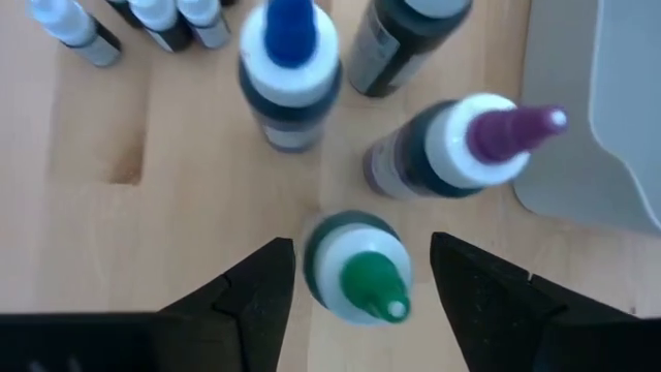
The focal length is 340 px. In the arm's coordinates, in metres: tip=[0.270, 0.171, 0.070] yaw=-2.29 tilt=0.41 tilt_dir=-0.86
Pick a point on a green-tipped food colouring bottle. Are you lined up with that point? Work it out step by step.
Green-tipped food colouring bottle: pixel (359, 271)
Going straight down, the gripper lands at: (364, 245)
Gap right in the picture ≈ -0.005 m
Gap up in the picture ≈ -0.003 m
Picture right, in the arm's axes = (cos(yaw), sin(yaw)) = (cos(-2.29), sin(-2.29)) = (-0.659, -0.752)
Picture up, in the arm's axes = (-sin(yaw), cos(yaw)) = (0.752, -0.659)
Move = gap right * picture right + gap up * picture up = -0.005 * (-0.659, -0.752) + (-0.003) * (0.752, -0.659) = (0.001, 0.006) m
Goal = tip + move = (0.270, 0.171) + (0.001, 0.006) = (0.271, 0.177) m
Length of the move = sqrt(0.001^2 + 0.006^2) = 0.006 m
Lined up (within 0.02 m)? 0.006 < 0.02, so yes
